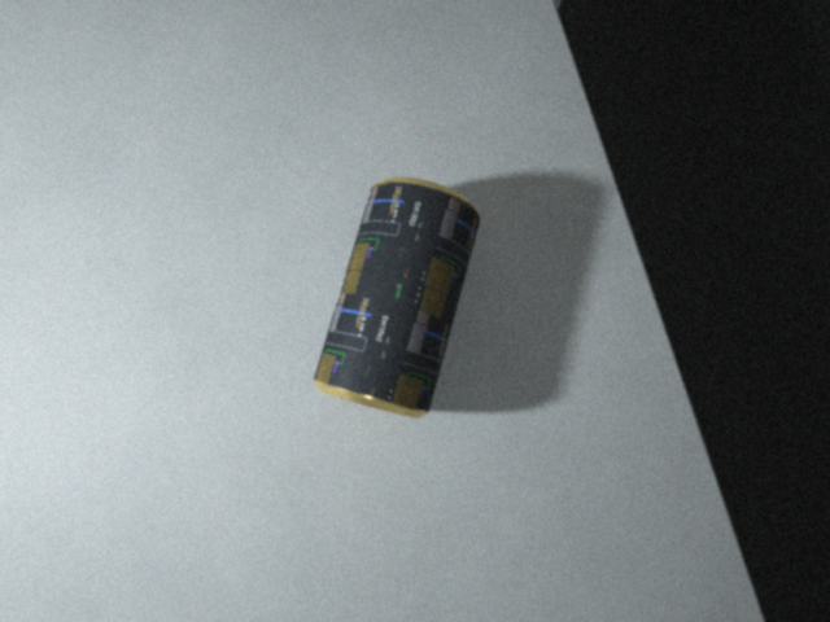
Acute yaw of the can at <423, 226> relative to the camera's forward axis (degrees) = 16
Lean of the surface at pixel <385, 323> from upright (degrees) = 89
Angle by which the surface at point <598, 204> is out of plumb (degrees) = 90
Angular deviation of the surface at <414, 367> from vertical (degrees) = 54
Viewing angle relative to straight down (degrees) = 9
